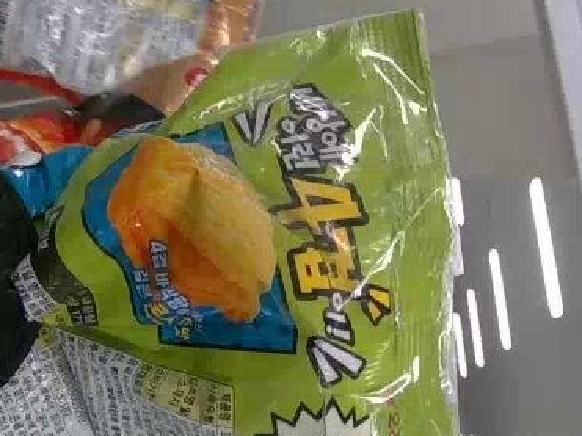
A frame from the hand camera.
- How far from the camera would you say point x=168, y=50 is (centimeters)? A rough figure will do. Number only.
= 32
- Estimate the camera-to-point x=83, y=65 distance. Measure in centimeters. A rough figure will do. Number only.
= 31
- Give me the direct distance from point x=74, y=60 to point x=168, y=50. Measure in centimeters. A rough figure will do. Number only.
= 5
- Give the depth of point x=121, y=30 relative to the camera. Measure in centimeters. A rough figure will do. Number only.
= 31
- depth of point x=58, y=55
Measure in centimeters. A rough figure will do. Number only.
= 31
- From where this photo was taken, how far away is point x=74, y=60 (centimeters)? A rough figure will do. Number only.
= 31
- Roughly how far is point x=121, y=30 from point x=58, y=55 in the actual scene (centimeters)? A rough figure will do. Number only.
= 3
